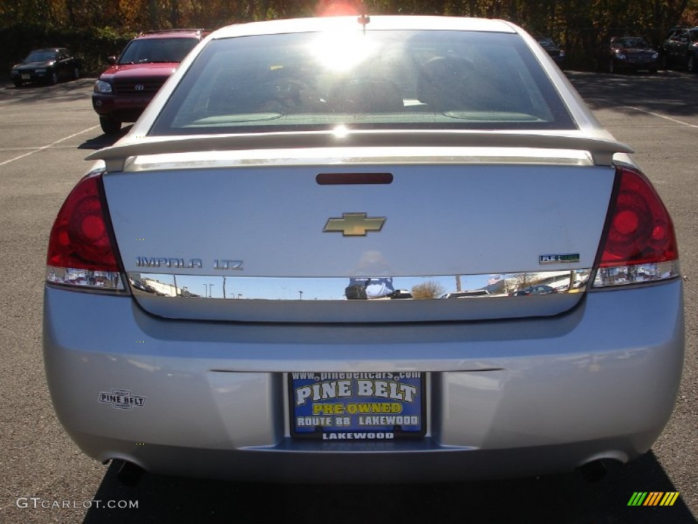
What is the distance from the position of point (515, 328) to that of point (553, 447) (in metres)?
0.35

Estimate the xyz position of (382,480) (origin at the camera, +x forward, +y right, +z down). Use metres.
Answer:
(2.39, 0.09, 0.62)

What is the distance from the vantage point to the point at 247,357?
90.5 inches

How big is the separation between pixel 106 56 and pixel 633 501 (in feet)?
134

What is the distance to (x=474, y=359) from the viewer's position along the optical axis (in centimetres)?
228

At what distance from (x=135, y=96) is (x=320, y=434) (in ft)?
42.2

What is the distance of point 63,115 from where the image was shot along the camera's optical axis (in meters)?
19.2

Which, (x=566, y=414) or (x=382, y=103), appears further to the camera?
(x=382, y=103)

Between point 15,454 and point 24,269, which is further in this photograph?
point 24,269

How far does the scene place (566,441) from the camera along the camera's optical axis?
2355mm

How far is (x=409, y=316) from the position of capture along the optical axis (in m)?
2.36

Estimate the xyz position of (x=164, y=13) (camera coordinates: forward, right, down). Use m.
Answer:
(52.59, -11.50, -15.50)

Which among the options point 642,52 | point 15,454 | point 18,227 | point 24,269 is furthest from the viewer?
point 642,52

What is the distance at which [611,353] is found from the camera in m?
2.32

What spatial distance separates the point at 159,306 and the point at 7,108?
22336 millimetres

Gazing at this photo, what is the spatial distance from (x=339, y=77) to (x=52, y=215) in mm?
5301

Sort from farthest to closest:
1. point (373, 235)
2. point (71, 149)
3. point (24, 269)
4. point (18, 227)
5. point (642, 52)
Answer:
point (642, 52) > point (71, 149) > point (18, 227) > point (24, 269) > point (373, 235)

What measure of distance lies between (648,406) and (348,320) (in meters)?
0.89

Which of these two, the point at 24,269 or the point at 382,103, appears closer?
the point at 382,103

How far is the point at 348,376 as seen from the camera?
91.6 inches

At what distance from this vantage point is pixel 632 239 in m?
2.46

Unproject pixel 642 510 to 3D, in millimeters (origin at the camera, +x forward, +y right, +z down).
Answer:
(2873, 1000, 844)

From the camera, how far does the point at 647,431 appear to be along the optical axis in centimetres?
244
